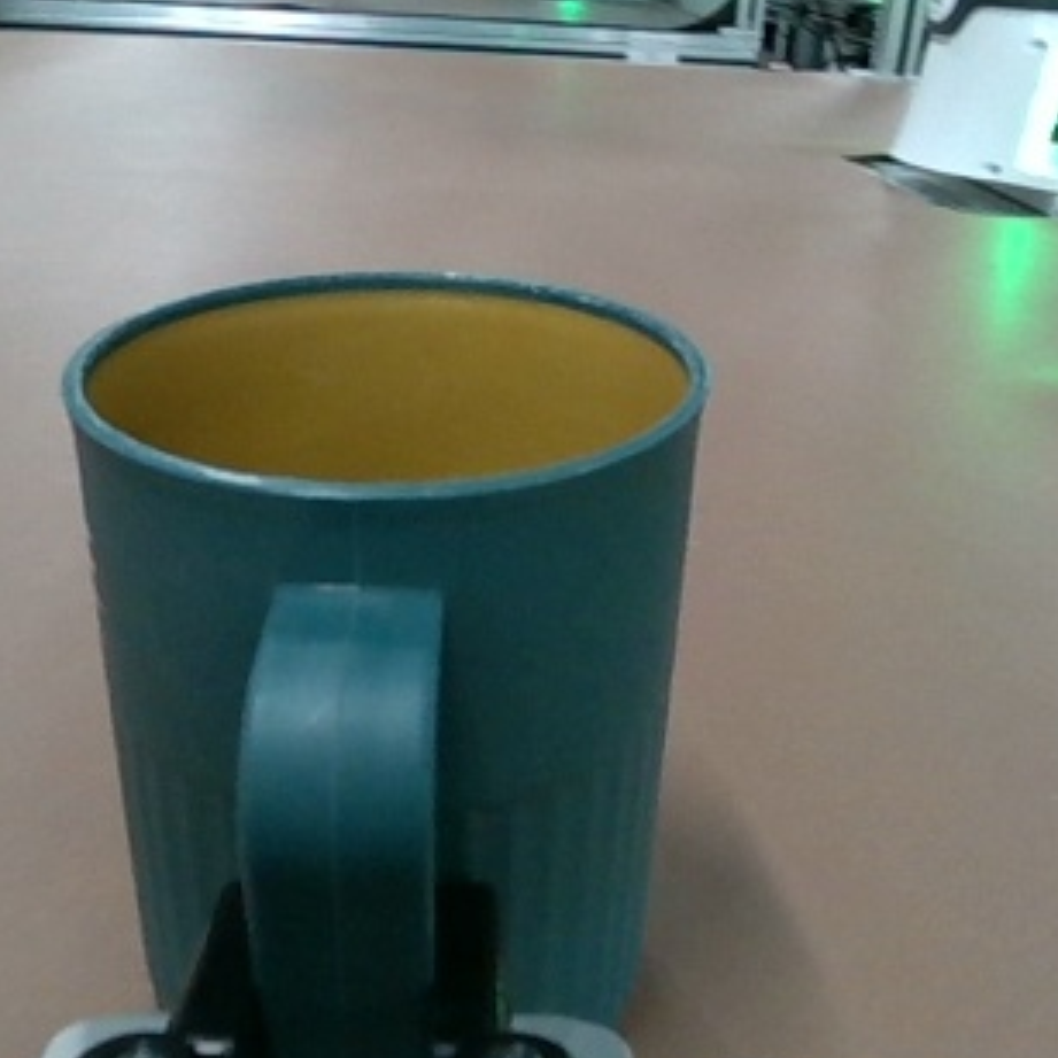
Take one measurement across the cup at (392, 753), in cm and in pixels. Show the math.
Actual span ≈ 6.9 cm
Opposite edges: (125, 791), (664, 715)
Span in the image = sqrt((664 - 125)^2 + (791 - 715)^2) = 544 px
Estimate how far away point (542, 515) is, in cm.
14.0
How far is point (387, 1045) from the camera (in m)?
0.124
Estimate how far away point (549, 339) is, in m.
0.198
